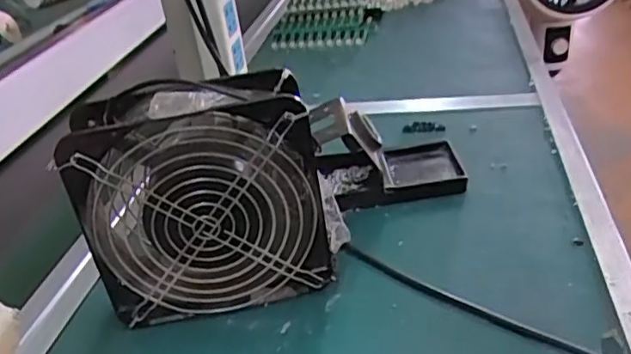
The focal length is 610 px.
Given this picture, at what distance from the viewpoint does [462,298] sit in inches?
15.86

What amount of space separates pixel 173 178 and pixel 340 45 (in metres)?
0.542

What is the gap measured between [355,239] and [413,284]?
6.4cm

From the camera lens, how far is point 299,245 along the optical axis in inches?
15.81

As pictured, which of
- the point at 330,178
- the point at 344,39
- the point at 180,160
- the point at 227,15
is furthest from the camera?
the point at 344,39

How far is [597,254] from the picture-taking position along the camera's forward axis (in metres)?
0.424

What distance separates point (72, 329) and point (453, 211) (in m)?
0.298

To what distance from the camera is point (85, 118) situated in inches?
15.75

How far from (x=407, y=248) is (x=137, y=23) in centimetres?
39.7

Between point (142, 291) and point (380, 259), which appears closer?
point (142, 291)

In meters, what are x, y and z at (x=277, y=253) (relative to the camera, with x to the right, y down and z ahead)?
(-0.025, 0.050, 0.401)

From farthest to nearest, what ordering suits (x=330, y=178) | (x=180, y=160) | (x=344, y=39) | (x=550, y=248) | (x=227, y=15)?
(x=344, y=39) > (x=227, y=15) > (x=330, y=178) > (x=550, y=248) > (x=180, y=160)

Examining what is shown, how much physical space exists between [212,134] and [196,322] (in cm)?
14.2

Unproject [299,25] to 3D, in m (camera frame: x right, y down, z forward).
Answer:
(-0.025, -0.237, 0.956)

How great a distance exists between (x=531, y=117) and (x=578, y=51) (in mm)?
2152

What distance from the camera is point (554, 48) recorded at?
1.483 meters

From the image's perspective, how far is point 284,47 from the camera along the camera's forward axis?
88.0cm

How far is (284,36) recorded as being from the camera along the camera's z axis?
2.950 ft

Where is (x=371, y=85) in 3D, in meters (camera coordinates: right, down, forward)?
(0.080, -0.131, 0.874)

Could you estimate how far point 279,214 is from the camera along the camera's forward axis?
0.389m

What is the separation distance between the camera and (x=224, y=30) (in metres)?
0.630

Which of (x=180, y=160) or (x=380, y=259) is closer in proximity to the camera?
(x=180, y=160)

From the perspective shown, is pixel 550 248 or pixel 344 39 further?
pixel 344 39
